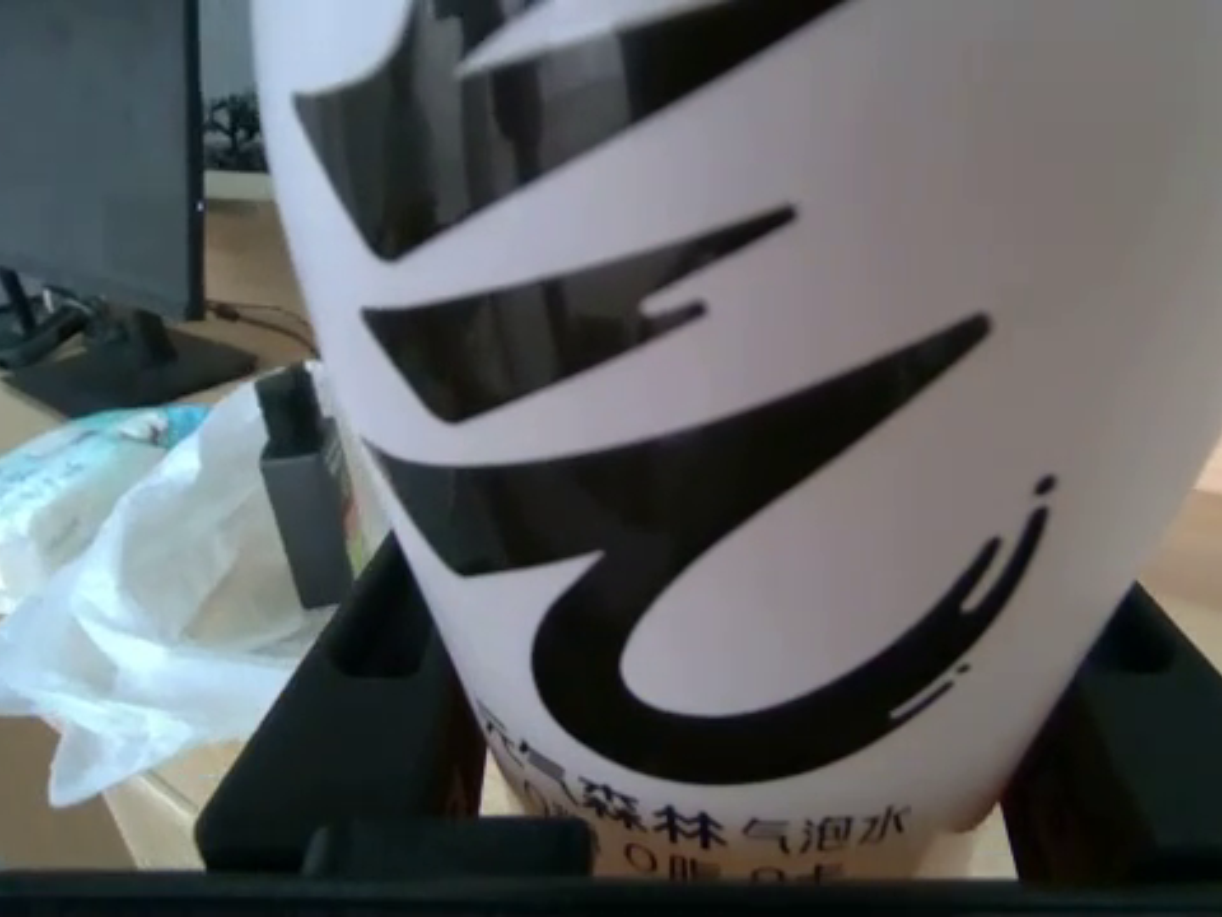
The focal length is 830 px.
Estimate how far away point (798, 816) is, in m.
0.070
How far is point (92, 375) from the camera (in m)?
0.899
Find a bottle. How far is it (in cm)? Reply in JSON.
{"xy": [301, 459], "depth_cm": 40.6}
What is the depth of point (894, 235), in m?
0.044
